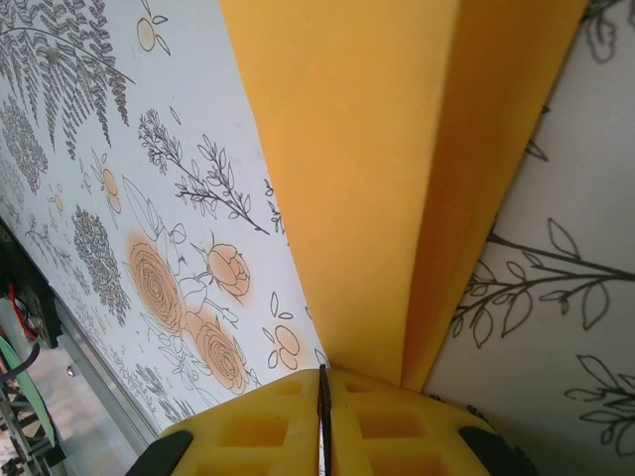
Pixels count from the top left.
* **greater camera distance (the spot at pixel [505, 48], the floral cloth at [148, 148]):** The floral cloth at [148, 148].
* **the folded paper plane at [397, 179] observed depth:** 60 millimeters.
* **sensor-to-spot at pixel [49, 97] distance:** 163 millimeters.
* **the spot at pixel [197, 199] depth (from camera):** 108 millimeters.
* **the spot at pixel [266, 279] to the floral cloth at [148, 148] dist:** 58 millimeters.
